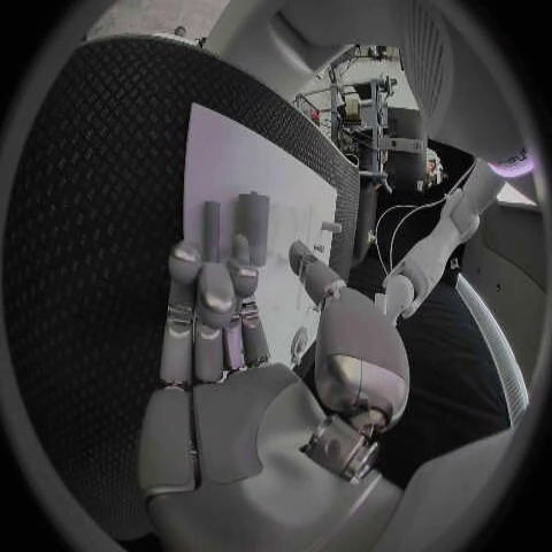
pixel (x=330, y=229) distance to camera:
11.9 inches
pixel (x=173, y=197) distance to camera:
4.3 inches
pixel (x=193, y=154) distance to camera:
4.3 inches
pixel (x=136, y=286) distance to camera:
3.9 inches
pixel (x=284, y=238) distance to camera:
8.9 inches
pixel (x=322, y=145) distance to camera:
11.0 inches
